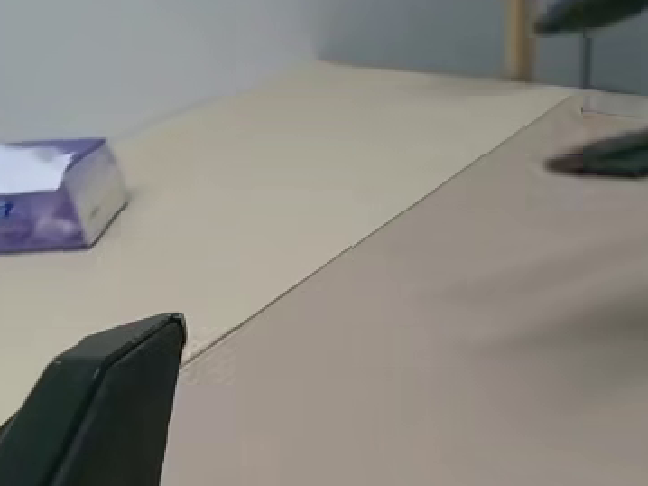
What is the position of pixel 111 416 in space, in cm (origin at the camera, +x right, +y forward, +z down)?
(-2.2, 7.3, 1.8)

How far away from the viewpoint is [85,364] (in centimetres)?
7.7

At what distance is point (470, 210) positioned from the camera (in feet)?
1.717

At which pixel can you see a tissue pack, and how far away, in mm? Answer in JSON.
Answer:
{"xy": [20, 194], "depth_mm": 505}

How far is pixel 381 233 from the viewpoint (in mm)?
499

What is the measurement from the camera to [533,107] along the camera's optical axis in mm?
748

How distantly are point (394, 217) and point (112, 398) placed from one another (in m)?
0.456

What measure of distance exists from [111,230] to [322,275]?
0.194 metres

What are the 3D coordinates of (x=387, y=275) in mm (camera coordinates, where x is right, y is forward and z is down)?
(39, 443, 21)

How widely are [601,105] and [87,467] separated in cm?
75.8

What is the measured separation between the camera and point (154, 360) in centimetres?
9.1

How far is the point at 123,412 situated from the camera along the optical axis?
77mm

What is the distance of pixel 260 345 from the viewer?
1.250 feet

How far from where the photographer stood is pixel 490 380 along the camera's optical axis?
0.333m

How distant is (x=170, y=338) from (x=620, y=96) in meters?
0.760
